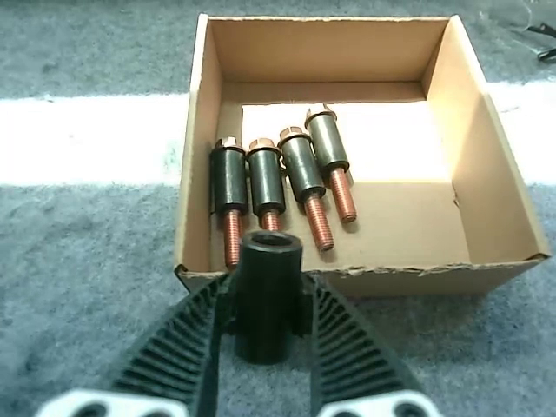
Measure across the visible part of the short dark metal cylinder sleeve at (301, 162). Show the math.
Actual span ≈ 1.7 cm
Edges: (286, 168), (314, 159)
Span in pixels = √((314 − 286)² + (168 − 159)²) = 29 px
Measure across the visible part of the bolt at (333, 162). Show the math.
Actual span ≈ 1.6 cm
Edges: (320, 166), (347, 159)
Span in pixels = √((347 − 320)² + (166 − 159)²) = 28 px
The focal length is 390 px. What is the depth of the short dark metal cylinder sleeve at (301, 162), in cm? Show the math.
Depth = focal length × actual span / span in pixels = 390 × 1.7 / 29 = 22.9 cm
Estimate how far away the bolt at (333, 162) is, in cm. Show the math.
Depth = focal length × actual span / span in pixels = 390 × 1.6 / 28 = 22.3 cm
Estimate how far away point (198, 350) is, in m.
0.09
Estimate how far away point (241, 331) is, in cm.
12.2
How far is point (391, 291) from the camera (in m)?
0.19
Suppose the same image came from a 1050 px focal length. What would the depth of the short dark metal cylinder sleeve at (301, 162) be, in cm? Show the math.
Depth = focal length × actual span / span in pixels = 1050 × 1.7 / 29 = 61.6 cm
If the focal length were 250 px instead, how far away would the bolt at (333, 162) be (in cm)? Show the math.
Depth = focal length × actual span / span in pixels = 250 × 1.6 / 28 = 14.3 cm
